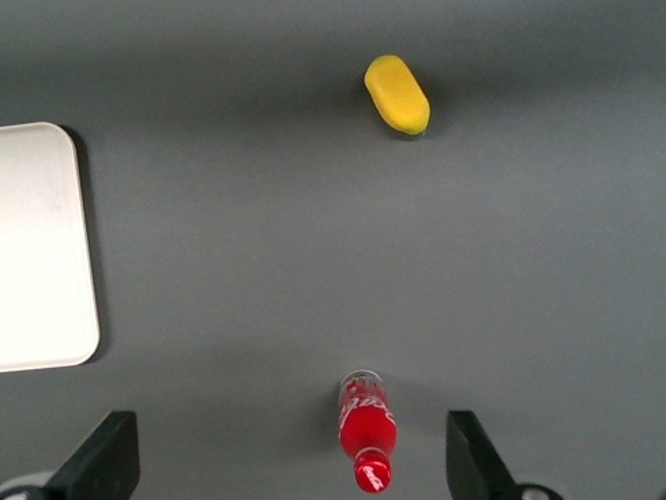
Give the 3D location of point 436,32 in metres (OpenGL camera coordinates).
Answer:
(0.109, 0.230, -0.551)

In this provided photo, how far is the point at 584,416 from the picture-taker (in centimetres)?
58.0

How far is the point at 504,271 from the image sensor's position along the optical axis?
569mm

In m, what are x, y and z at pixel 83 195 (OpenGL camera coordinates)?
(-0.272, 0.060, -0.563)

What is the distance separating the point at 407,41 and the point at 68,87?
0.368 m

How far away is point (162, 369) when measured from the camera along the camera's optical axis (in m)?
0.577

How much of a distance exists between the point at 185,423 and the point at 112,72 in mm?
392

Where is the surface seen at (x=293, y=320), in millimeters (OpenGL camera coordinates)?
(-43, -77, -573)

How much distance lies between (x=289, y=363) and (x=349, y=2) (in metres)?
0.393

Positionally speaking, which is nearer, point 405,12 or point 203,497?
point 405,12

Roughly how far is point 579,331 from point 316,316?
0.285 meters

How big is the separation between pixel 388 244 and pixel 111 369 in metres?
0.337

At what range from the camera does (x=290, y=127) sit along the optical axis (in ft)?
1.830

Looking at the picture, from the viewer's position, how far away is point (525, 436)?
0.582 meters

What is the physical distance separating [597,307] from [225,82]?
0.467 metres

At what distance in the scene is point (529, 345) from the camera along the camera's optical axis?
57.5cm

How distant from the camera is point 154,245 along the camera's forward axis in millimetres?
567

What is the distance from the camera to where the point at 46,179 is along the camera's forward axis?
0.561 m

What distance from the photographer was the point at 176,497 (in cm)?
58.8
